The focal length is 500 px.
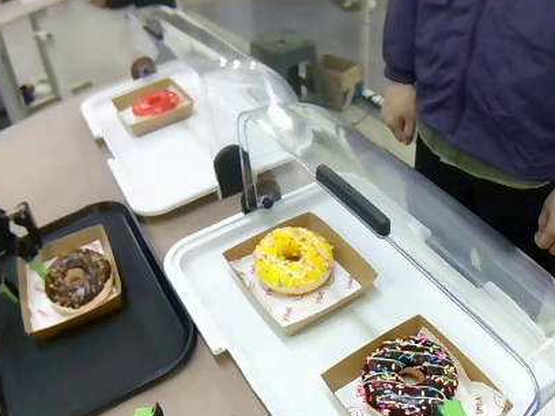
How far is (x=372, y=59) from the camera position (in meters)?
2.427

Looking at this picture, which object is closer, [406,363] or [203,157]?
[406,363]

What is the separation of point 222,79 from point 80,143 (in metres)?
0.393

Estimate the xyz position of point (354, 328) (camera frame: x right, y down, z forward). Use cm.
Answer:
(8.2, 12.9, 51.8)

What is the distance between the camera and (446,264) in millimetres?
437

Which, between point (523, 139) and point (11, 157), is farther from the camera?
point (11, 157)

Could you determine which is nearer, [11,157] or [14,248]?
[14,248]

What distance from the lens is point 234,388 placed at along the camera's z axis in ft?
1.667

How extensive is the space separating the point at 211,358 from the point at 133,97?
0.648m

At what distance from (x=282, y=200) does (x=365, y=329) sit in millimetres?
245

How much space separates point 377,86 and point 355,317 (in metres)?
2.162

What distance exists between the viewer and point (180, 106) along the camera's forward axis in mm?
900

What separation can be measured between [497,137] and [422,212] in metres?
0.184

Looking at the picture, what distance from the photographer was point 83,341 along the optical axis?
0.572 m

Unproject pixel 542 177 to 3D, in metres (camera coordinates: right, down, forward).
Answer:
(0.334, -0.046, 0.570)

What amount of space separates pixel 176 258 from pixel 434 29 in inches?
17.27

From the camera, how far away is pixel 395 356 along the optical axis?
46.7 cm

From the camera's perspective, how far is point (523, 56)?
0.489m

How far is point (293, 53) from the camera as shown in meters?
2.210

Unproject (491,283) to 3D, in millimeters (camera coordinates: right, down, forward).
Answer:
(188, 64, 405)

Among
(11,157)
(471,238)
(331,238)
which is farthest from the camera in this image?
(11,157)

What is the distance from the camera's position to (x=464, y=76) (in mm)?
581

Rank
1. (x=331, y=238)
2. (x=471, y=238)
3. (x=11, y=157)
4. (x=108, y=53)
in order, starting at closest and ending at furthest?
(x=471, y=238) < (x=331, y=238) < (x=11, y=157) < (x=108, y=53)
